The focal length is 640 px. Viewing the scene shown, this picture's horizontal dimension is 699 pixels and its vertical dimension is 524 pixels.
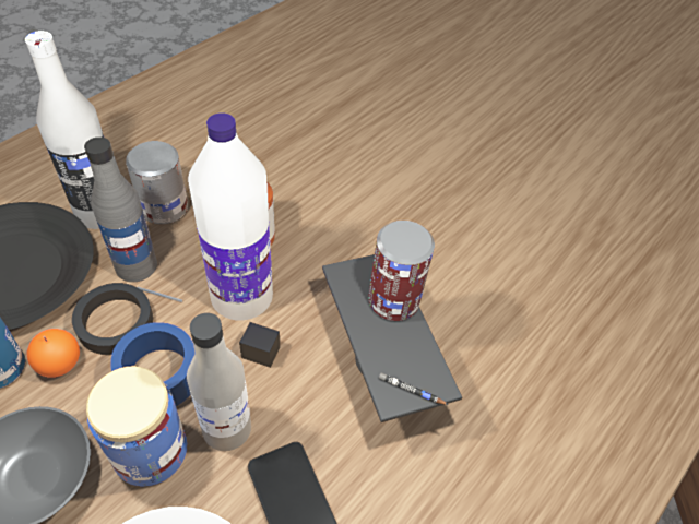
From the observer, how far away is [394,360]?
2.522 feet

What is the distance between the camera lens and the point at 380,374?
747mm

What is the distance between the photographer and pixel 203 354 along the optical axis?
622 mm

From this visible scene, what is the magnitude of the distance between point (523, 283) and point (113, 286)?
59.0 cm

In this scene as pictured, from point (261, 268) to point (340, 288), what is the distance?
105 mm

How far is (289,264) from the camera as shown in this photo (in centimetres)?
95.3

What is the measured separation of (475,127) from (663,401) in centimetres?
57.0

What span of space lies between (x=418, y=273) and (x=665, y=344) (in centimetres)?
41.8

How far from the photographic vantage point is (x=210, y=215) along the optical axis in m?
0.724

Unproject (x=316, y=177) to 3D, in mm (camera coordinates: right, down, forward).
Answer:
(-56, -141, 1071)

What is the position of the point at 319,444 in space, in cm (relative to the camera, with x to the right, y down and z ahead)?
(-3.7, 22.3, 78.3)

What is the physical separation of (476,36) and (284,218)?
657mm

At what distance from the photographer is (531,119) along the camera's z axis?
1.200 meters

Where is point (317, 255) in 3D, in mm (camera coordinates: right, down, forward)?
(-49, -9, 966)

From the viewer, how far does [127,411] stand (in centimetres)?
65.1

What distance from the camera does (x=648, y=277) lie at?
3.212 ft

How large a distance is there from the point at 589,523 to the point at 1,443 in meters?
0.687

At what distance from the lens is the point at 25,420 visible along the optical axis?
2.463 ft
